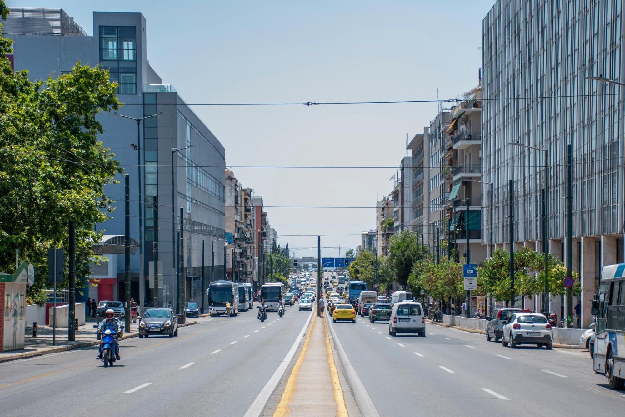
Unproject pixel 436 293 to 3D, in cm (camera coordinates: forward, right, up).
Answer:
(7188, 1136, -780)

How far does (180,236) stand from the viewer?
7206 centimetres

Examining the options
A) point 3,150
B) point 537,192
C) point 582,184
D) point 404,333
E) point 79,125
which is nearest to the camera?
point 3,150

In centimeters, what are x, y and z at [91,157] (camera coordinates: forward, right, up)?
(3784, -1065, 247)

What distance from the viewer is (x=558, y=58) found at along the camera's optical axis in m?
59.3

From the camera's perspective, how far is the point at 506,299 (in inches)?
2018

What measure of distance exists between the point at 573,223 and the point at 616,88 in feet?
38.3

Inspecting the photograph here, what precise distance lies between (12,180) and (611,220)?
34.6 m

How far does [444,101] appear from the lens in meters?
29.7

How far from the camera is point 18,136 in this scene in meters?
33.1

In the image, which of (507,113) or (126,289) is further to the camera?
(507,113)

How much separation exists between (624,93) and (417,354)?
24683mm

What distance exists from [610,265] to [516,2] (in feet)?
188

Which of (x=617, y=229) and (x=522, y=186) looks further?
(x=522, y=186)

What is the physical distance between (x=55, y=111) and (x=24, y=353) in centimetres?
1352

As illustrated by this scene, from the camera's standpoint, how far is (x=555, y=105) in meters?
60.4

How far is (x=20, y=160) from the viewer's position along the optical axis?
105ft

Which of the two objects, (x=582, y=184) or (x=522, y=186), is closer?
(x=582, y=184)

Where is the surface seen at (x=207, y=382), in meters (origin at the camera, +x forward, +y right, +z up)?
(18.39, -2.46, -4.06)

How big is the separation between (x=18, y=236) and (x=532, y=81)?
4739 cm

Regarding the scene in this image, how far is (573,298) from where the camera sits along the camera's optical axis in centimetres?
5841

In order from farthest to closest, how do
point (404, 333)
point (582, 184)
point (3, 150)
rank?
point (582, 184)
point (404, 333)
point (3, 150)

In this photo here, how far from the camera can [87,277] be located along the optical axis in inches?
2168
